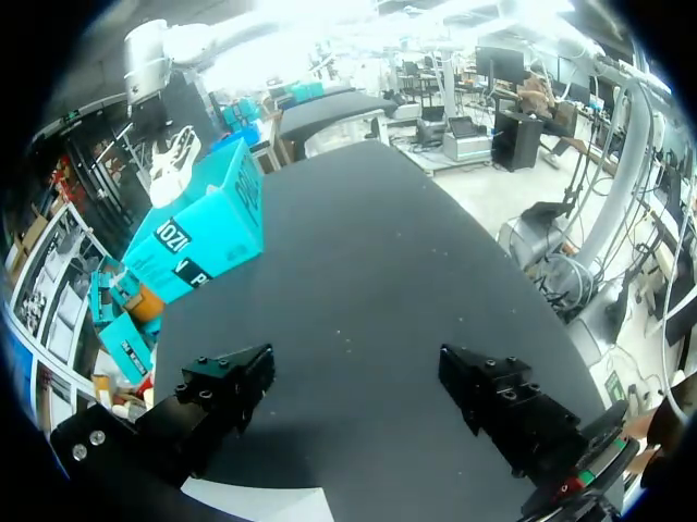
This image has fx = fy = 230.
Along the optical axis, what's the offset from the spot at x=171, y=262 to the spot at x=302, y=201?
Answer: Approximately 0.169 m.
From where this photo was taken, how far away is the spot at x=309, y=343?
Answer: It's roughly 0.286 m from the lens.
At what distance from the camera does the spot at x=192, y=401 appear?
Answer: It's roughly 0.054 m from the lens.
